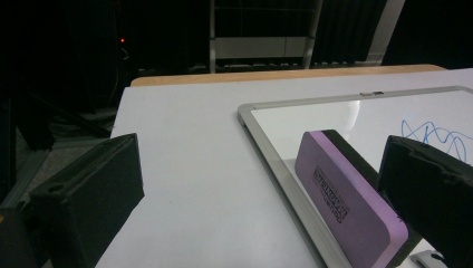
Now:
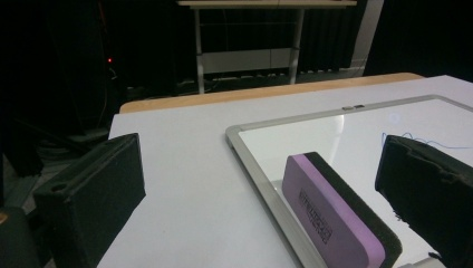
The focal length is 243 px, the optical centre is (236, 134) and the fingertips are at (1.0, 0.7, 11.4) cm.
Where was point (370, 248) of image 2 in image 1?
[393, 226]
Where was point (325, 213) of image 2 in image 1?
[342, 191]
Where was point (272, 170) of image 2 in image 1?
[285, 149]
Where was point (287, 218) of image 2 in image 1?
[299, 197]
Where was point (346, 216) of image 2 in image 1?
[366, 193]
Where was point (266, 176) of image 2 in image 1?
[278, 155]
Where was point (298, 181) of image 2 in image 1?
[314, 158]
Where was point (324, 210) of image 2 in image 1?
[341, 187]
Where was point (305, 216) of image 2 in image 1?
[318, 194]
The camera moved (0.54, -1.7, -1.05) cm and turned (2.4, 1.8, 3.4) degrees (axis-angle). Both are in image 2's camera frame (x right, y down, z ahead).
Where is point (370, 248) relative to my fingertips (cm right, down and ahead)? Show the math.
Match in image 1: (393, 226)
Lens distortion: small
Without the rotation = (393, 226) rotated by (-2.4, -1.8, -3.4) degrees = (390, 227)
Shift in y = 227 − 248 = -21 px
Pixels from centre = 227 − 134 = 93 px
Depth = (focal length × move down − pixels from centre × move ahead) / shift = (243 × (-1.7) − 93 × (-1.05)) / (-21) = (-413.1 − (-97.65)) / (-21) = -315.45 / (-21) = 15.0 cm
Right of the camera = (x − centre x) × depth / focal length = (370 − 236) × 15.0 / 243 = 8.3 cm
Down from the camera = (y − centre y) × depth / focal length = (248 − 134) × 15.0 / 243 = 7.0 cm
Offset = (right, down, depth) − fingertips = (8.3, 7.0, 15.0) − (1.0, 0.7, 11.4) = (7.3, 6.3, 3.6) cm
Is that point where the fingertips would close? no
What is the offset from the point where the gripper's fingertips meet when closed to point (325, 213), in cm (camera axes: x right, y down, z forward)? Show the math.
Match in image 1: (342, 191)
Lens distortion: small
Without the rotation = (342, 191) rotated by (-2.4, -1.8, -3.4) degrees = (338, 195)
Shift in y = 195 − 213 = -18 px
Pixels from centre = 195 − 134 = 61 px
Depth = (focal length × move down − pixels from centre × move ahead) / shift = (243 × (-1.7) − 61 × (-1.05)) / (-18) = (-413.1 − (-64.05)) / (-18) = -349.05 / (-18) = 19.4 cm
Right of the camera = (x − centre x) × depth / focal length = (325 − 236) × 19.4 / 243 = 7.1 cm
Down from the camera = (y − centre y) × depth / focal length = (213 − 134) × 19.4 / 243 = 6.3 cm
Offset = (right, down, depth) − fingertips = (7.1, 6.3, 19.4) − (1.0, 0.7, 11.4) = (6.1, 5.6, 8.0) cm
Is that point where the fingertips would close? no
